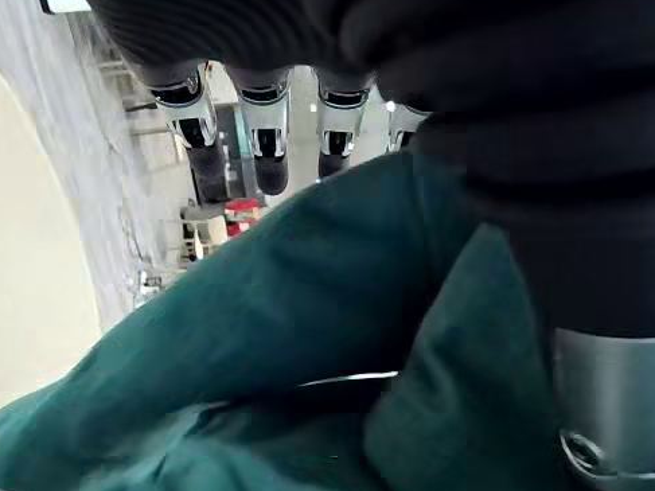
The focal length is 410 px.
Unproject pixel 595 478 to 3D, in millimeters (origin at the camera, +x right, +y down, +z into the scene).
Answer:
(47, 41, 66)

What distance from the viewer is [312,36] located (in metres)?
0.083

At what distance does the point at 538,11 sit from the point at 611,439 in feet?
0.214

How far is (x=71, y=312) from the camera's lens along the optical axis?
1.537ft

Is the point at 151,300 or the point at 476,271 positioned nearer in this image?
the point at 476,271

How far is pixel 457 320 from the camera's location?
0.266 ft

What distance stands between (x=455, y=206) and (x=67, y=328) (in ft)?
1.654

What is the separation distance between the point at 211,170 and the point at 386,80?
13.2 cm

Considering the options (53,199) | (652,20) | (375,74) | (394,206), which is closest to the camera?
(652,20)

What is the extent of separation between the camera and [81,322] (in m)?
0.475

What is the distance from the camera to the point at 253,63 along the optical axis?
0.097 metres

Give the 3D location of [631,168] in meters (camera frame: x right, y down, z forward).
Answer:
(0.037, -0.009, 0.048)

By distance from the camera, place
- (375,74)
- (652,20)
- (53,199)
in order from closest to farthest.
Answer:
1. (652,20)
2. (375,74)
3. (53,199)

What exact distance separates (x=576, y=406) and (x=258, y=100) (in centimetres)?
14.1

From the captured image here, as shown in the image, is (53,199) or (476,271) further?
(53,199)

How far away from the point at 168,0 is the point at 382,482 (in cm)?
10.2

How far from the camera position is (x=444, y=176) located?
92 mm

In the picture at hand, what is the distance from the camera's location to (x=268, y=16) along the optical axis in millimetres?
79

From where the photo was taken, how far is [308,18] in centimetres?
7.4

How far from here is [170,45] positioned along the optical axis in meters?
0.091

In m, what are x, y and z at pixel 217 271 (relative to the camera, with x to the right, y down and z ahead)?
(-0.027, 0.006, 0.101)

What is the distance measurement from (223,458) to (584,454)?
70 mm

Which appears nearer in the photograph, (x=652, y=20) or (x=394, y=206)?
(x=652, y=20)
